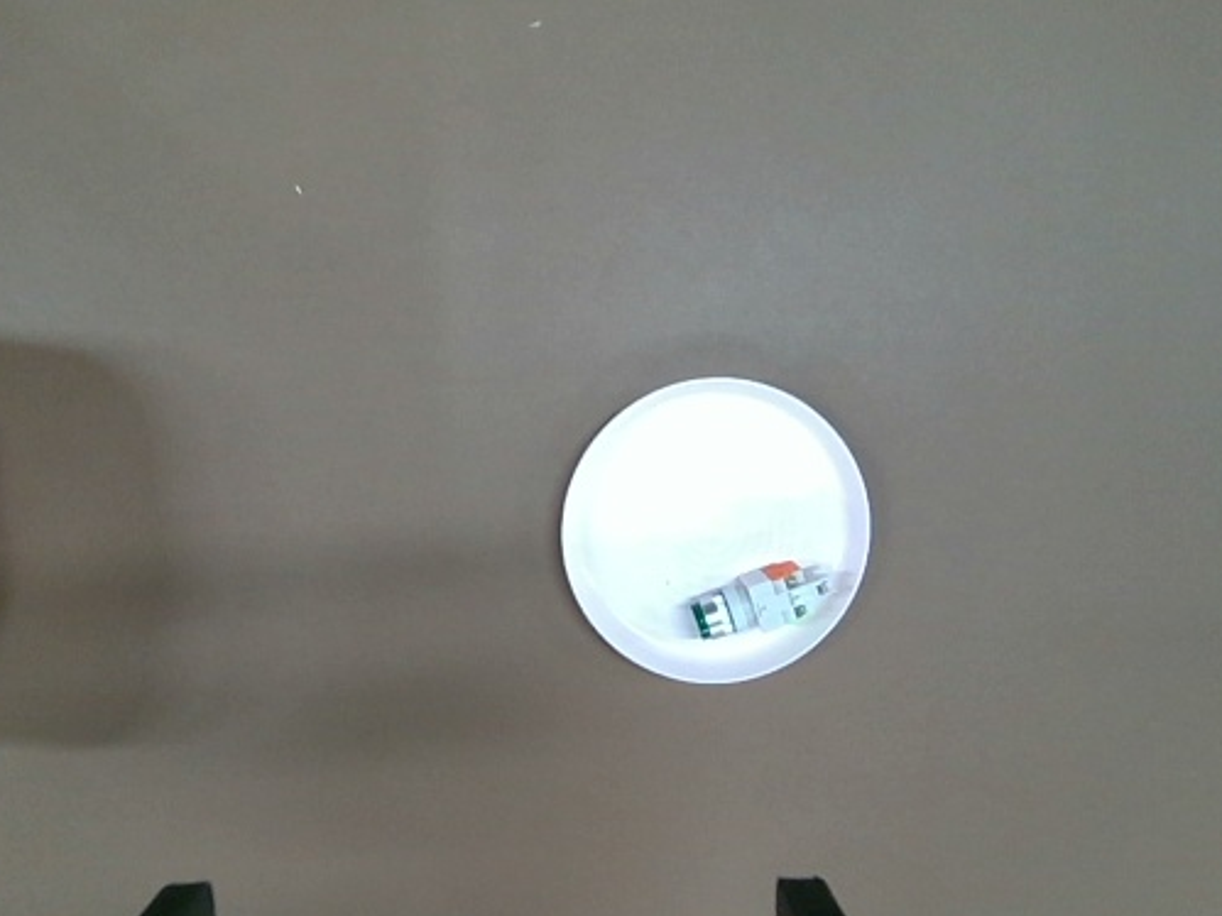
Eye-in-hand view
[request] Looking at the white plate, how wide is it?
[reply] 18.5 centimeters
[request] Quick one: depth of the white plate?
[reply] 57.7 centimeters
